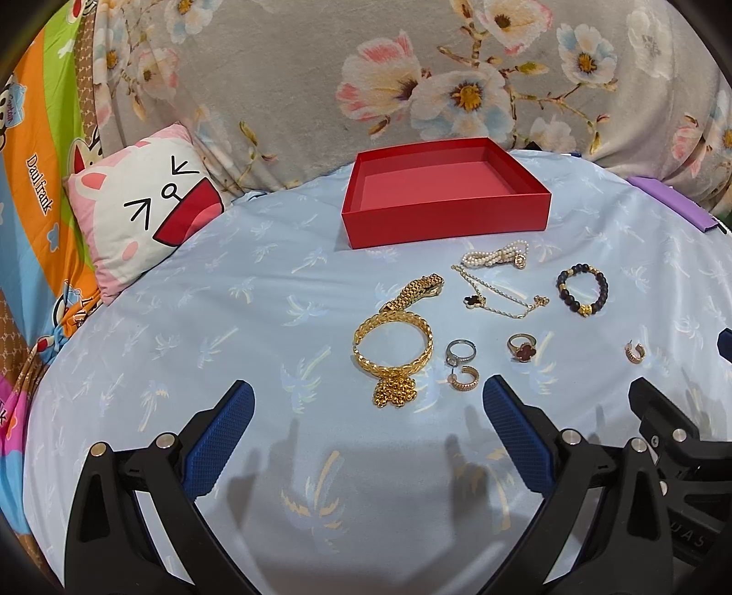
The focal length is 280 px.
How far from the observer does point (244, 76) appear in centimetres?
41.3

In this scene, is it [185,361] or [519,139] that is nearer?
[185,361]

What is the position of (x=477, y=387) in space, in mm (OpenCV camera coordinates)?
(67, 55, 155)

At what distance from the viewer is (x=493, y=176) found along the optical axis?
39.7 centimetres

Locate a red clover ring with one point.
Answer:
(522, 348)

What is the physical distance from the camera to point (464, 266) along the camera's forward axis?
0.258m

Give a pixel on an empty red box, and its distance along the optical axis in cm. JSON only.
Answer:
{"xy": [446, 215], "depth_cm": 28.4}

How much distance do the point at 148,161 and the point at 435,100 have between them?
2.033ft

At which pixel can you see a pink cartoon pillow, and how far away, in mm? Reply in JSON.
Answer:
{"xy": [142, 211], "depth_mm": 405}

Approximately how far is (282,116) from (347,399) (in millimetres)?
580

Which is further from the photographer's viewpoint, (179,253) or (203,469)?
(179,253)

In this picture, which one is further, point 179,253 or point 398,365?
point 179,253

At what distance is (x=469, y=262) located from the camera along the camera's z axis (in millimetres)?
252

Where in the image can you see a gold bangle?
[394,353]

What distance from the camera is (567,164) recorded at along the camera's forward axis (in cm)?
38.8

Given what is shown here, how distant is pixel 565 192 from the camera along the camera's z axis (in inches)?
13.53

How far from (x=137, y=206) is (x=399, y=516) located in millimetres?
620

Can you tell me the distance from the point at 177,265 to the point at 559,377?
0.549m

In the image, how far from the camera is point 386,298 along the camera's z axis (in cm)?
24.1

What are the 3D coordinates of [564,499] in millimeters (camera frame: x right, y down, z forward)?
(46, 47, 40)

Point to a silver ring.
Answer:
[460,350]

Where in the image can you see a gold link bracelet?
(417, 291)

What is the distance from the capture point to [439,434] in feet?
0.450
